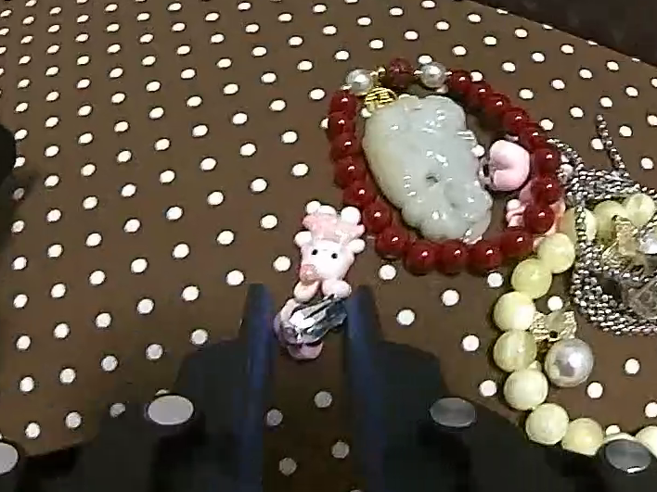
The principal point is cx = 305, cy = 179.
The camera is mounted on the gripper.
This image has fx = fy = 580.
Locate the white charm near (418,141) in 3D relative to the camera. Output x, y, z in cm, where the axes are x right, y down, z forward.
(2.9, -0.5, 14.8)
